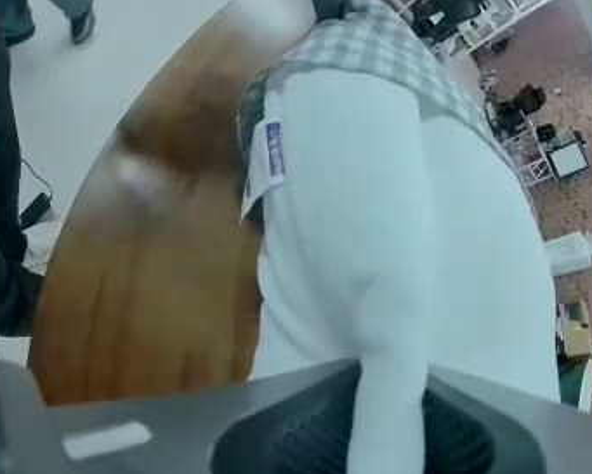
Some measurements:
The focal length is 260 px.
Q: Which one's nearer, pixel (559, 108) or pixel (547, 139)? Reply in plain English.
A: The nearer to the camera, of pixel (559, 108) and pixel (547, 139), is pixel (547, 139).
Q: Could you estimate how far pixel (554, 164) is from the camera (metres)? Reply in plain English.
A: From where the picture was taken, pixel (554, 164) is about 2.10 m away.
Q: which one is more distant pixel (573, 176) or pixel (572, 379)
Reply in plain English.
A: Between pixel (573, 176) and pixel (572, 379), the greater distance from the camera belongs to pixel (573, 176).
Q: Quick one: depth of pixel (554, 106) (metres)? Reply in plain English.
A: In this image, the depth of pixel (554, 106) is roughly 2.59 m.
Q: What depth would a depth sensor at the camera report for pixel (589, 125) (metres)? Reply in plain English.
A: Pixel (589, 125) is at a depth of 1.96 m.
